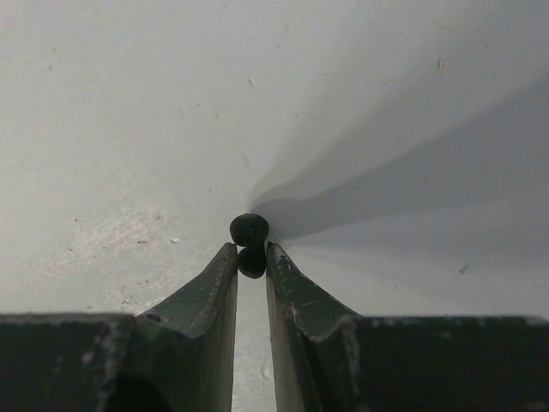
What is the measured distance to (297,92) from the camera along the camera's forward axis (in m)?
0.14

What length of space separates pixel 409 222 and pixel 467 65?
2.17 inches

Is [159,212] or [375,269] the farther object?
[159,212]

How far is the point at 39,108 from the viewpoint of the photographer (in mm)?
178

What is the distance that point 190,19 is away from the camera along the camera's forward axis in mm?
143

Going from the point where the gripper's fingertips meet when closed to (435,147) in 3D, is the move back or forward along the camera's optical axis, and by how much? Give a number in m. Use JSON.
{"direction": "back", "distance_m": 0.020}

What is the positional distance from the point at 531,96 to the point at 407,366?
0.389 ft

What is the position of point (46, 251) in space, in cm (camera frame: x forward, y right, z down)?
(20.5, -13.2, 2.6)

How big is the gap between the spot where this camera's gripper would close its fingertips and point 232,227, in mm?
13

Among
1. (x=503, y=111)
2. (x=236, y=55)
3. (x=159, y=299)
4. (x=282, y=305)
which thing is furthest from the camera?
(x=159, y=299)

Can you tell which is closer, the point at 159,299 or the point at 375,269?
the point at 375,269

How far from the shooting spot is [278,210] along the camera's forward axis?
6.05 inches

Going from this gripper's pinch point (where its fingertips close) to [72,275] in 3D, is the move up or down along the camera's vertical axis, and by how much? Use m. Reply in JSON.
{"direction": "down", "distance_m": 0.022}

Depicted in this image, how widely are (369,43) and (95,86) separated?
12.0 cm

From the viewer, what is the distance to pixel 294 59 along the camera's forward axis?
0.14m

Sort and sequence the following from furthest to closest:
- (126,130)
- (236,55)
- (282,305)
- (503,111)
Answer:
1. (126,130)
2. (236,55)
3. (503,111)
4. (282,305)

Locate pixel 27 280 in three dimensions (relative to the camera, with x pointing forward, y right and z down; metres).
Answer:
(0.217, -0.153, 0.046)

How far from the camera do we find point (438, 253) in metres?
0.14

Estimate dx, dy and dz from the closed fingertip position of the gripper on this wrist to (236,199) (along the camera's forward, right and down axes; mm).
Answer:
(9, -7, -21)

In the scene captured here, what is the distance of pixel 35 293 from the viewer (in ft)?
0.71

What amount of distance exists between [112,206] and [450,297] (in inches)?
6.15

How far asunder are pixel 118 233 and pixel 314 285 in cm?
12.4

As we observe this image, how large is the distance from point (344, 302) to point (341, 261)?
19mm

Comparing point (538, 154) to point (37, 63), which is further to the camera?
point (37, 63)

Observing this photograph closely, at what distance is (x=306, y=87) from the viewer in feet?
0.45

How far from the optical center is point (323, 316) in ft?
0.25

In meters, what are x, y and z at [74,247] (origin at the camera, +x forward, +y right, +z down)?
(0.197, -0.111, 0.023)
